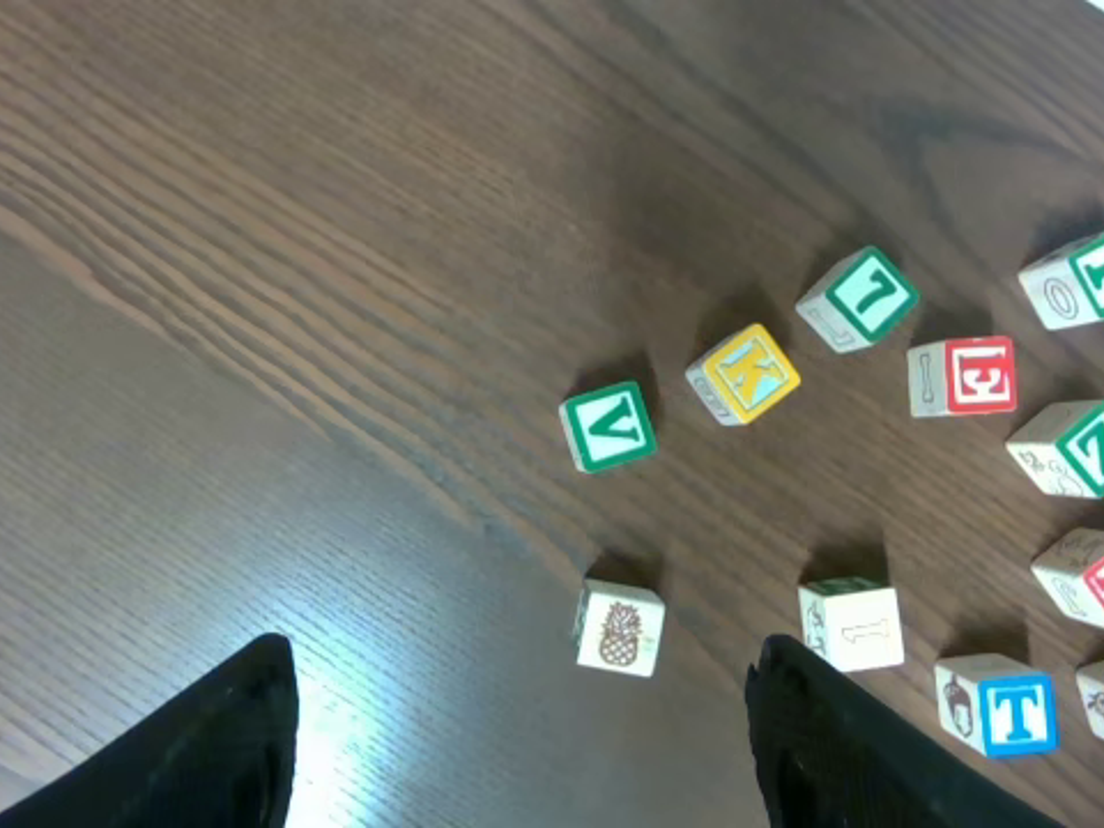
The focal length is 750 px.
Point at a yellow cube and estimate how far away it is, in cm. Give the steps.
Pixel: (746, 378)
Opposite edges: (707, 404), (779, 350)
Apparent size = sqrt((779 - 707)^2 + (404 - 350)^2) = 90 px
Physical size ≈ 3.5 cm
Distance = focal length * physical size / apparent size = 750 * 3.5 / 90 = 29.2 cm
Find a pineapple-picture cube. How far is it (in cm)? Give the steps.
Pixel: (622, 610)
Opposite edges: (575, 620), (659, 636)
Apparent size = sqrt((659 - 575)^2 + (636 - 620)^2) = 86 px
Physical size ≈ 3.3 cm
Distance = focal length * physical size / apparent size = 750 * 3.3 / 86 = 28.8 cm
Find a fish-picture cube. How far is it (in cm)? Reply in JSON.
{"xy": [1093, 277], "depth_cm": 30.3}
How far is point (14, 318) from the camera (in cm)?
32.1
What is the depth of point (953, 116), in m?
0.336
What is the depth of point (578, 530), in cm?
32.4
